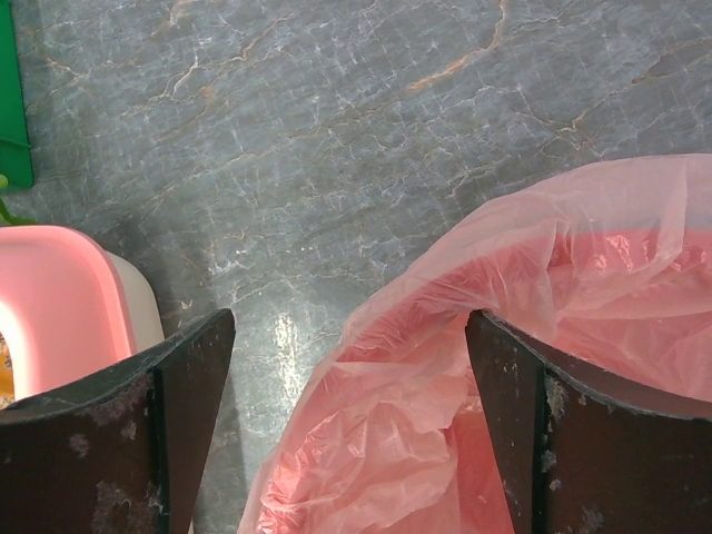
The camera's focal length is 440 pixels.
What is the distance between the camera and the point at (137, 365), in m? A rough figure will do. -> 0.10 m.
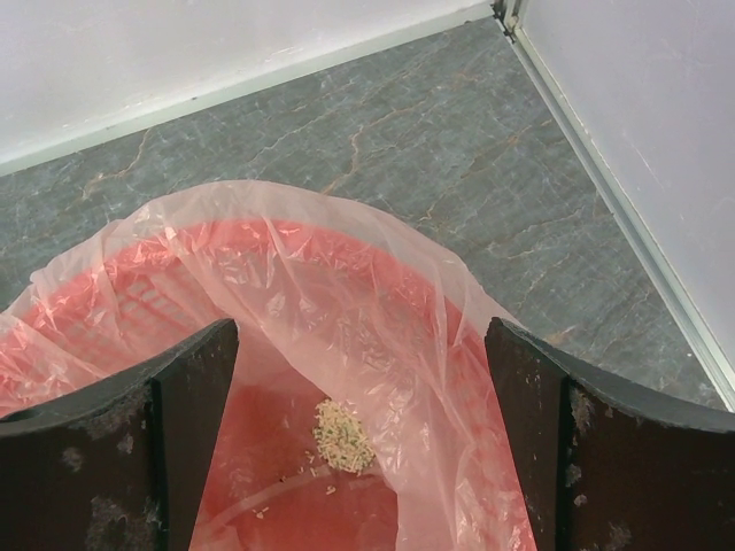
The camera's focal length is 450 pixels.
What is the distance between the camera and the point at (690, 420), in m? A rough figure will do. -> 0.07 m.
